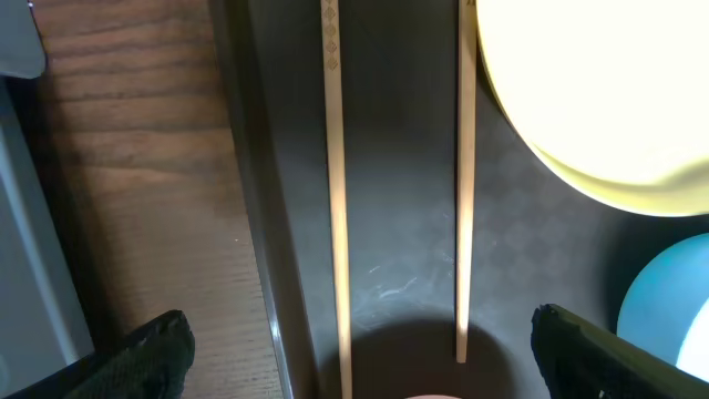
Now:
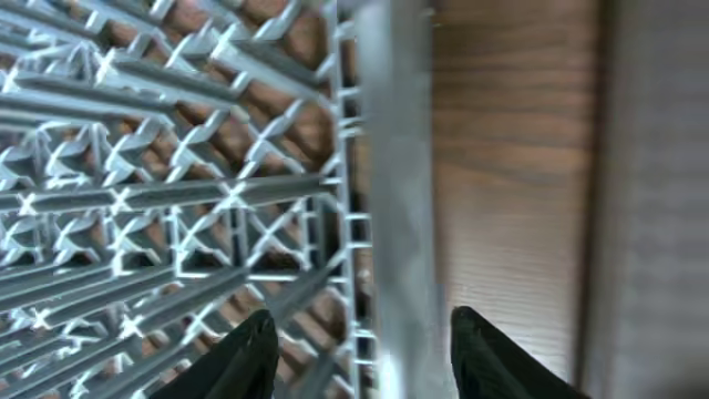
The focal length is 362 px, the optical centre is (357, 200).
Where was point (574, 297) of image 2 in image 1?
[265, 281]
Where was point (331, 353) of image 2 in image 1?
out of view
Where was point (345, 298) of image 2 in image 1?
out of view
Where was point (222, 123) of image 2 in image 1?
out of view
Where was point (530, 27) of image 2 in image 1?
out of view
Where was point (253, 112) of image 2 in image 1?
out of view
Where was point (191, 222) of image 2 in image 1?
out of view
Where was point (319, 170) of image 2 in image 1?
out of view
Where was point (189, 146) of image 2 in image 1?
out of view
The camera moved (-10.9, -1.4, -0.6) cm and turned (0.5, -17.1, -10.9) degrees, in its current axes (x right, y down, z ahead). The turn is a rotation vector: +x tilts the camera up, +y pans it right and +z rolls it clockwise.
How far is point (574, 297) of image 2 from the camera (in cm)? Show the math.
Same point in image 1: (265, 281)
Lens distortion: small
With the camera's turn undone = (265, 281) rotated by (-0.5, 17.1, 10.9) degrees = (361, 273)
Shift in x = 361 − 574 = -213 px
Pixels from centre = 361 − 357 = 4 px
Depth = (focal length × move right − pixels from centre × move ahead) ÷ shift = (362 × (-10.9) − 4 × (-0.6)) ÷ (-213) = (-3945.8 − (-2.4)) ÷ (-213) = -3943.4 ÷ (-213) = 18.5 cm
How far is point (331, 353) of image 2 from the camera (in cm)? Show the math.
Same point in image 1: out of view, so can't triangulate
Depth by eye ≈ 20.9 cm
